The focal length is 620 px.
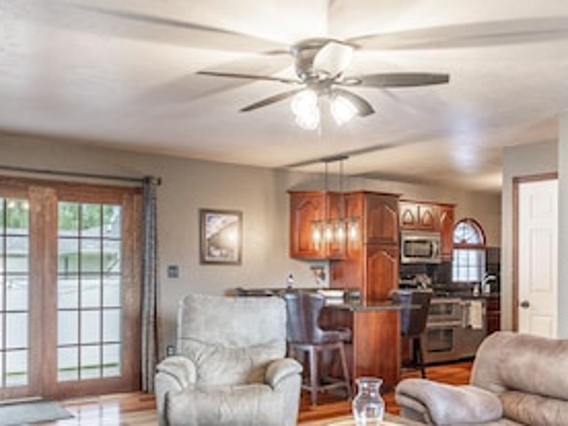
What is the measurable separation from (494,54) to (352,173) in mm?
4286

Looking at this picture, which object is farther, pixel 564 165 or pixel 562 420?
pixel 564 165

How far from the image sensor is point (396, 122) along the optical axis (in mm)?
4957

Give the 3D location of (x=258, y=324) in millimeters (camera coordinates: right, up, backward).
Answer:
(-187, -821, -4500)

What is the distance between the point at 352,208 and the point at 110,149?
284 centimetres

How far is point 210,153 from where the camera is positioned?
20.5ft

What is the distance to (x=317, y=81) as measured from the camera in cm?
316

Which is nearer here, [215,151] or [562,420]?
[562,420]

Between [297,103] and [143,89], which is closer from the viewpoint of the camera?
[297,103]

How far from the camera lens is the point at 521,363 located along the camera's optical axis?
10.8 ft

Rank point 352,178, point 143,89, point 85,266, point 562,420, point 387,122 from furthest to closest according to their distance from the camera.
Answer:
point 352,178 > point 85,266 > point 387,122 > point 143,89 > point 562,420

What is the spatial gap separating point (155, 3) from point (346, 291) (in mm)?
4943

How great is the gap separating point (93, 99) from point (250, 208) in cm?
297

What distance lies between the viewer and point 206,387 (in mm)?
4029

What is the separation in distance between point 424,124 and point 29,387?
13.5 feet

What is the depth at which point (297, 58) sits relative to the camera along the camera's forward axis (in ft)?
10.2

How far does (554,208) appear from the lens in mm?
5515

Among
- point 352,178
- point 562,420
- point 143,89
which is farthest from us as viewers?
point 352,178

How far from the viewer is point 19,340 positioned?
5.49 m

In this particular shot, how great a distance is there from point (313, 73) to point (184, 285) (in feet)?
12.6

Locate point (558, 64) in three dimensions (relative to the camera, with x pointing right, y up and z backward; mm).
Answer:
(1498, 797, -3456)

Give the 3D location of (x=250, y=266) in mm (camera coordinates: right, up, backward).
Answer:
(-378, -614, -6939)

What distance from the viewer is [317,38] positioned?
3.02m
